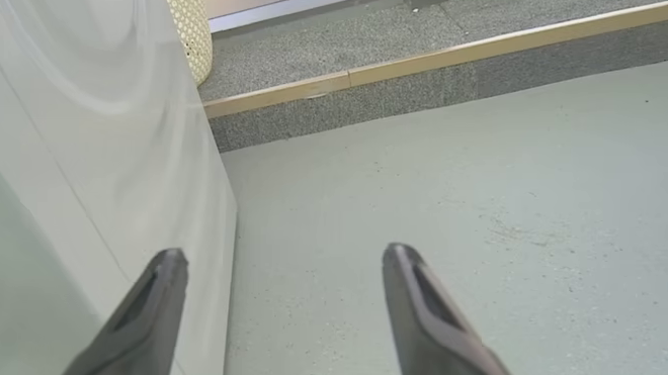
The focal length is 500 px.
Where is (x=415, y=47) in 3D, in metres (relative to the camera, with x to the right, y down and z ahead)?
(0.156, -0.275, 0.990)

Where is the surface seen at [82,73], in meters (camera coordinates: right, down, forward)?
(-0.197, -0.090, 0.369)

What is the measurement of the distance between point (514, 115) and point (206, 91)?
60.3 cm

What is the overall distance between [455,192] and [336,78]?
32.2 centimetres

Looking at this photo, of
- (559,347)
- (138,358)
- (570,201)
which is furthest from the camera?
(570,201)

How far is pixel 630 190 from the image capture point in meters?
0.779

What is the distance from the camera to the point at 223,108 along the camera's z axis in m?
0.961

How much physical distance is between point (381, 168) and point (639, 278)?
1.380ft

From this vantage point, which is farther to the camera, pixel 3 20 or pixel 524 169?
pixel 524 169

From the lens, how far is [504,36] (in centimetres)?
97.2

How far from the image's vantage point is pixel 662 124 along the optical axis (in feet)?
2.927

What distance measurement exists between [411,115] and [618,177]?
0.384 m

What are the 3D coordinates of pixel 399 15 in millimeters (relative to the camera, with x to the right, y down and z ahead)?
(139, -377, 1108)

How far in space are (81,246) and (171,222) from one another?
0.606 ft

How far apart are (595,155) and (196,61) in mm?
732

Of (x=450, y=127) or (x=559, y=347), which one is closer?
(x=559, y=347)

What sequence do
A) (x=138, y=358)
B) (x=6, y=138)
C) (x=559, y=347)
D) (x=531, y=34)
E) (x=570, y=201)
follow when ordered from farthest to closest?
(x=531, y=34), (x=570, y=201), (x=559, y=347), (x=6, y=138), (x=138, y=358)

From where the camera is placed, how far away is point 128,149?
432mm

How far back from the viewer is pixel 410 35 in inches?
40.62

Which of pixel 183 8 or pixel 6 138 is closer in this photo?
pixel 6 138

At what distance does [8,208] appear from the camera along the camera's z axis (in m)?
0.271

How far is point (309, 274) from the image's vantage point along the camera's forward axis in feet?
2.399

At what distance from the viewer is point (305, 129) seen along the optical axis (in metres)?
1.020
